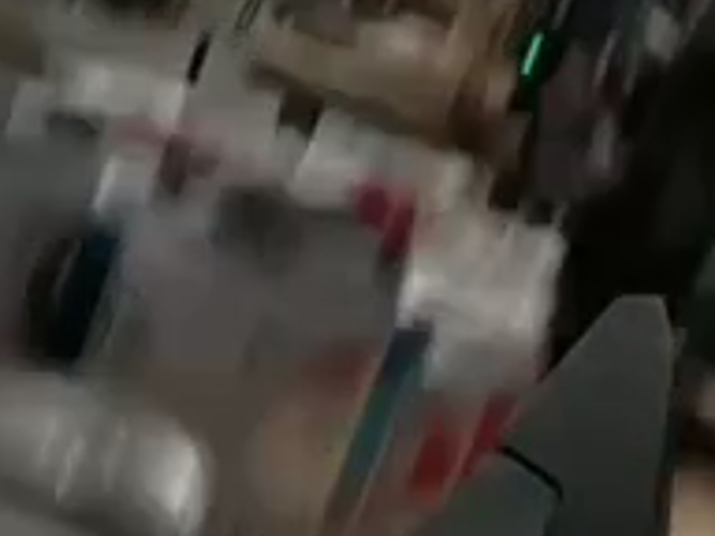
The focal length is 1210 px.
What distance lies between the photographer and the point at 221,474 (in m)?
0.234

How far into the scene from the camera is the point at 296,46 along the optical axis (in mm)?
1985

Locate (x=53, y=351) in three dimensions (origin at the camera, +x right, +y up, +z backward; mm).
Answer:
(-60, -16, -262)

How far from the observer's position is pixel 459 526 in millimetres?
67

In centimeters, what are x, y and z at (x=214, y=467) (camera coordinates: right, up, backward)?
(-2.5, -3.6, -23.3)

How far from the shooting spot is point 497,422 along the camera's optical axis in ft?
1.123

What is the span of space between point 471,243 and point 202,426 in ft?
0.628

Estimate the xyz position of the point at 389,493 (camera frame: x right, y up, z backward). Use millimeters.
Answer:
(10, -60, -335)

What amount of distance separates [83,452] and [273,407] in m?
0.038

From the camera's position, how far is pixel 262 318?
22.6 centimetres

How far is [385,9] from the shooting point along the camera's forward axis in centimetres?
234.4

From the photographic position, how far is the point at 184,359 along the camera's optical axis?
229 millimetres

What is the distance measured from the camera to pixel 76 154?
0.845ft

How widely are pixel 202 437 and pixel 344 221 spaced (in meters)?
0.054

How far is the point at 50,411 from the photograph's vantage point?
21.7 cm
